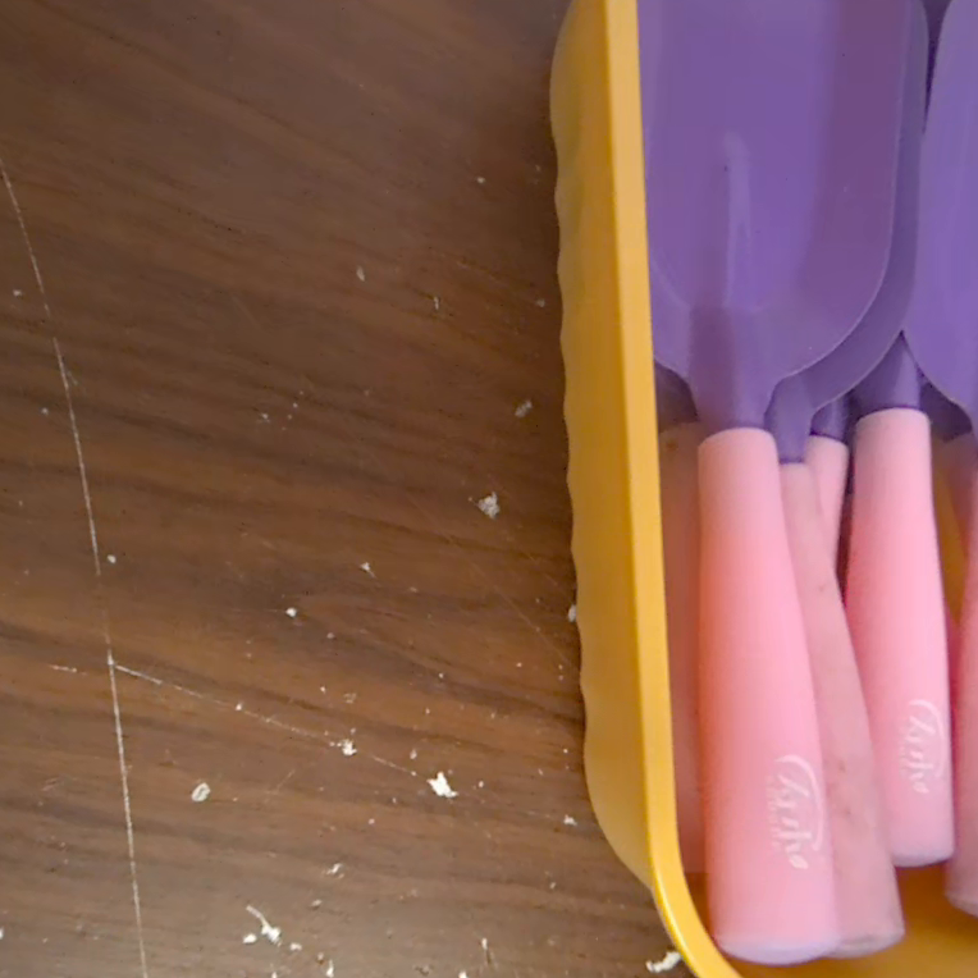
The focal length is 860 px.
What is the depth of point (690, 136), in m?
0.197
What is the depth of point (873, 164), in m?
0.200
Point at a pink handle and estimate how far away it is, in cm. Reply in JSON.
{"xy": [771, 857], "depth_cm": 17.9}
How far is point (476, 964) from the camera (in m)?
0.223
